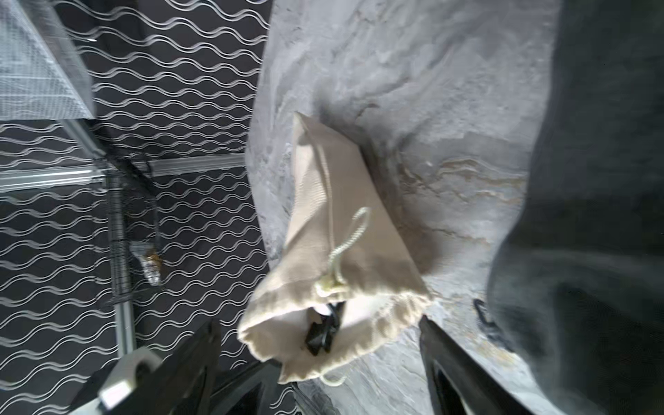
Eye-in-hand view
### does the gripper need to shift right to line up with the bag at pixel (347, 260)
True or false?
true

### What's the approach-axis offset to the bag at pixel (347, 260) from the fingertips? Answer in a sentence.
In the pointing direction, the distance still to close between the jaws and the bag at pixel (347, 260) is 7.3 cm.

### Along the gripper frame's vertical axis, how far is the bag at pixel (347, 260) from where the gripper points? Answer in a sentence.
For the arm to point straight at the bag at pixel (347, 260), its up/down shift in the gripper's frame is 2.4 cm down.

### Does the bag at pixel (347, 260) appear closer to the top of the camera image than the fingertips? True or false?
True.

